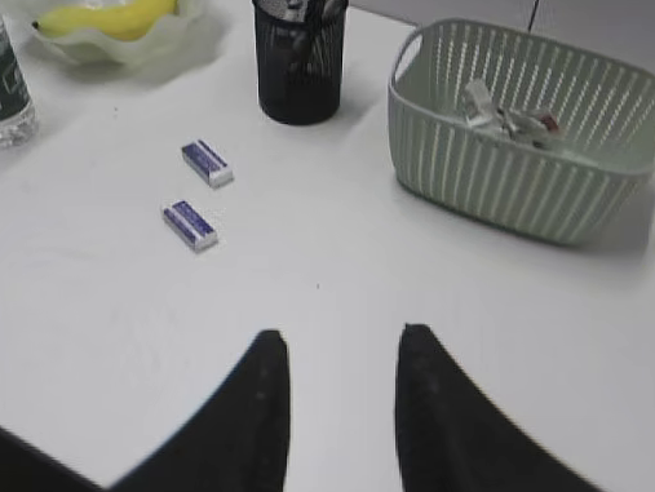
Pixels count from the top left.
the spot at (651, 478) depth value	14 in
dist the spot at (53, 430) to the spot at (531, 369)	12 in
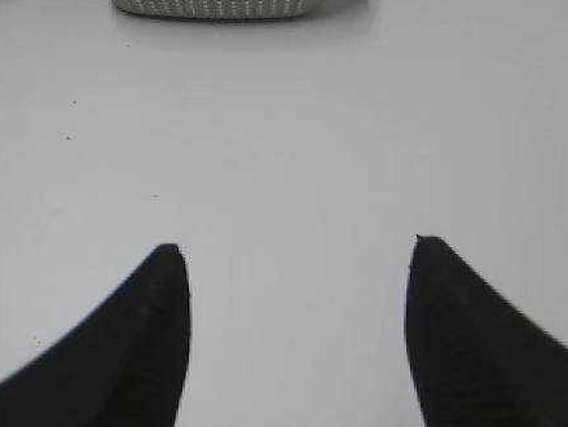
the spot at (414, 145) depth value	17 in
dist the spot at (472, 234) to the spot at (198, 198)	7 in
